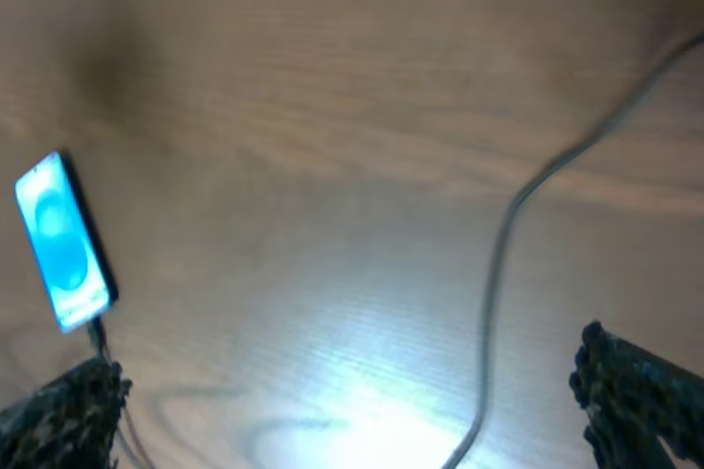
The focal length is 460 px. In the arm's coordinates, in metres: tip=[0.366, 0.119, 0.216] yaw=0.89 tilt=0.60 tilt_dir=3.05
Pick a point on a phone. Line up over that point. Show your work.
Phone: pixel (81, 287)
Where the gripper would land: (452, 285)
Gap right in the picture ≈ -0.331 m
Gap up in the picture ≈ -0.016 m
Picture right, in the arm's axes = (cos(yaw), sin(yaw)) = (cos(0.89), sin(0.89)) = (0.629, 0.777)
Picture up, in the arm's axes = (-sin(yaw), cos(yaw)) = (-0.777, 0.629)
Move = gap right × picture right + gap up × picture up = -0.331 × (0.629, 0.777) + (-0.016) × (-0.777, 0.629) = (-0.196, -0.267) m
Goal = tip + move = (0.366, 0.119) + (-0.196, -0.267) = (0.170, -0.148) m
Distance to move = √((-0.196)² + (-0.267)²) = 0.331 m
Lined up before the move (within 0.02 m)? 0.331 ≥ 0.02, so no
